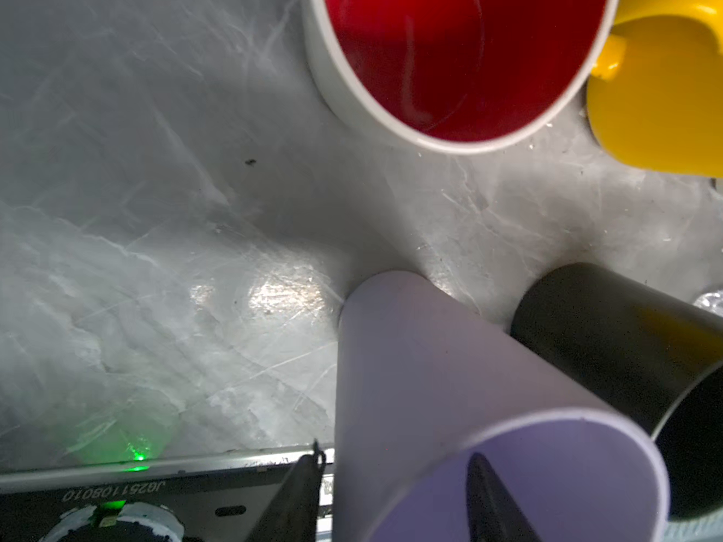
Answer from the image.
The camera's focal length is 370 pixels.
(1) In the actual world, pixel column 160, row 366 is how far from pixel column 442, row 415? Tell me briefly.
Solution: The distance is about 162 millimetres.
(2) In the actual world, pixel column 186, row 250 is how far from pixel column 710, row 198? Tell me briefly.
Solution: The distance is about 307 millimetres.
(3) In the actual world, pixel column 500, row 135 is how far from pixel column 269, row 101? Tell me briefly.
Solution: The distance is about 104 millimetres.
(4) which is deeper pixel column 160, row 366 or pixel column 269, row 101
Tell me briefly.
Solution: Looks like pixel column 160, row 366.
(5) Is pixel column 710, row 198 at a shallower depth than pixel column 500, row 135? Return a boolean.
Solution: false
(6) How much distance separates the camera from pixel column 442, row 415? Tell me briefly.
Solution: Close to 78 millimetres.
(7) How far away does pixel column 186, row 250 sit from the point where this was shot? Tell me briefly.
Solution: It's 176 millimetres away.
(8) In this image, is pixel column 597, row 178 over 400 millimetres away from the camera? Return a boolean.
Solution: false
